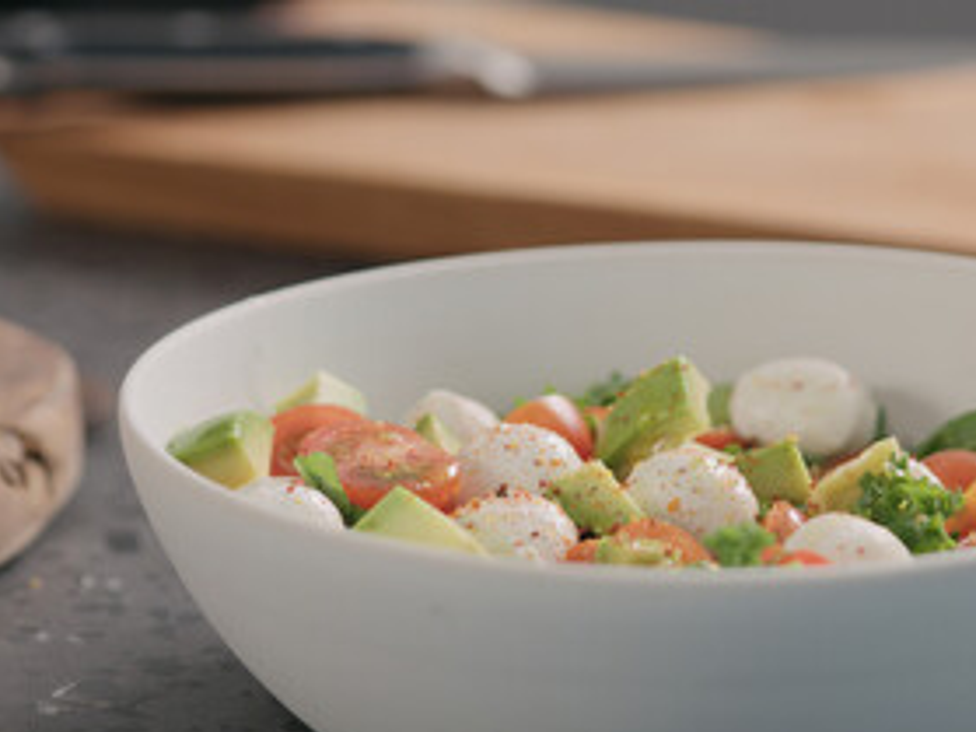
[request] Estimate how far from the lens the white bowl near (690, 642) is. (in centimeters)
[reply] Approximately 51.8 cm
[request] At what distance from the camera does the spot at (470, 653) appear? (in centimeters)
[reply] Approximately 52.7 cm
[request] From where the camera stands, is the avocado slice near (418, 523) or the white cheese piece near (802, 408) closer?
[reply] The avocado slice
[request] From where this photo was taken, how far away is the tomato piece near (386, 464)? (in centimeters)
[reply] Approximately 61.8 cm
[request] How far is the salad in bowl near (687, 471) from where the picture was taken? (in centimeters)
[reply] Approximately 60.7 cm
